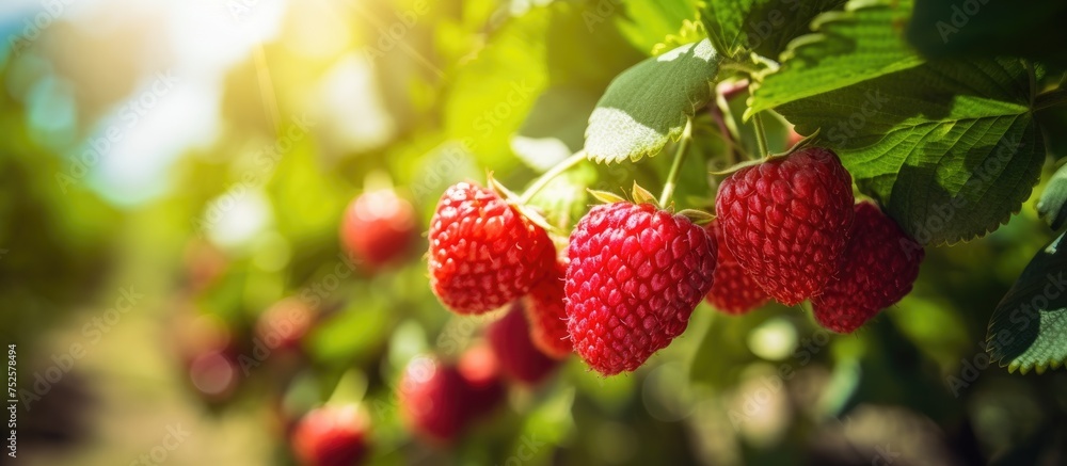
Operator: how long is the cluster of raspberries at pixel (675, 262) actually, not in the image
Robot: around 0.070 meters
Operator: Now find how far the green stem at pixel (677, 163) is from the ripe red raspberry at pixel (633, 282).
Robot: around 0.020 meters
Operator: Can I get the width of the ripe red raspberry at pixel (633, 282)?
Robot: around 0.019 meters
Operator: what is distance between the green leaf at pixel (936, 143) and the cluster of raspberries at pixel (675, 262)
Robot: around 0.039 meters
